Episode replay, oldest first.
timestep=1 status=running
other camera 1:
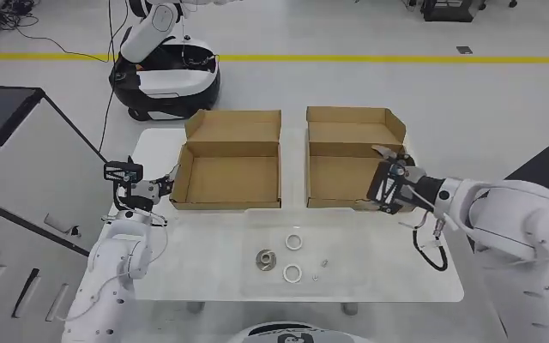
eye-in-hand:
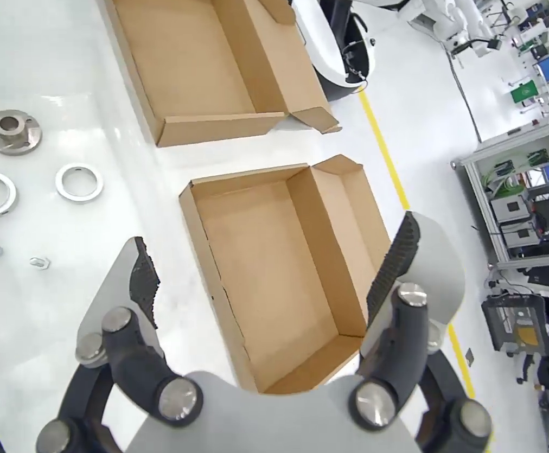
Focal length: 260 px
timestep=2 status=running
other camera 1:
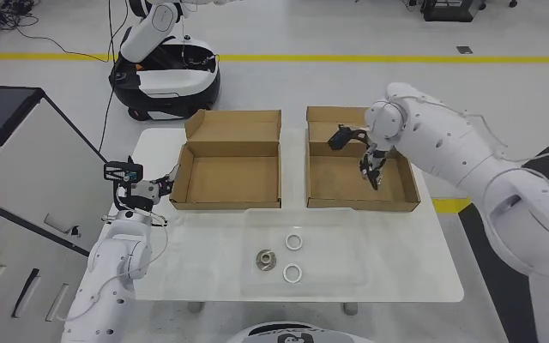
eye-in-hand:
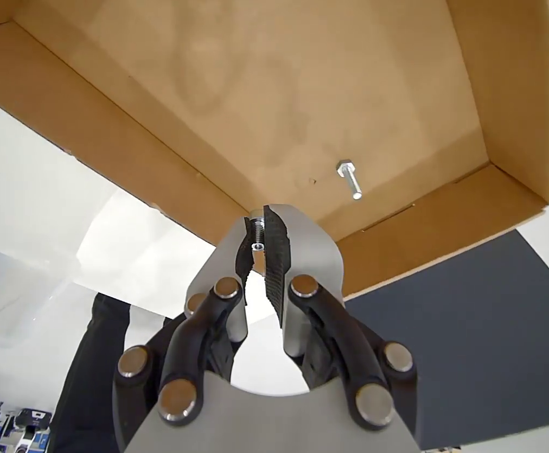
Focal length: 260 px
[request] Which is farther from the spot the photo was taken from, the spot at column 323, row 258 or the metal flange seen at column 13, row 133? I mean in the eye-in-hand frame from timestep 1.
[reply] The spot at column 323, row 258.
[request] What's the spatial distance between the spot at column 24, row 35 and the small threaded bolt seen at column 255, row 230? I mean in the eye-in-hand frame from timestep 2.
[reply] 7.1 in.
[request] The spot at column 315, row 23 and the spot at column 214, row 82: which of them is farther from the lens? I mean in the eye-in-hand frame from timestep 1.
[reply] The spot at column 315, row 23.
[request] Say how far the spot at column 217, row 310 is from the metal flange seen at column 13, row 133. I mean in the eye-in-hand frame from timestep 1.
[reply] 12.3 in.
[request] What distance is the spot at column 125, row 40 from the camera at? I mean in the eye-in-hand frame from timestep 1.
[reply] 13.3 in.
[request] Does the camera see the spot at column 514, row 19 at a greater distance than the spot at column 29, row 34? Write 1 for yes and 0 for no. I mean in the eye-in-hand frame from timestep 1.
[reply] 1
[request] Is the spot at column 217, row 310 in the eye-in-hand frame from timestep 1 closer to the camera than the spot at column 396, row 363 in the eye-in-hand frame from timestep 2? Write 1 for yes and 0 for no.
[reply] 0
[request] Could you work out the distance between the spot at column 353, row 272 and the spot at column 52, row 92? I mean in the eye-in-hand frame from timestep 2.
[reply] 10.3 in.
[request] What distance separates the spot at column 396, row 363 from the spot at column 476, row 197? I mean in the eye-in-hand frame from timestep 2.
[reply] 8.3 in.
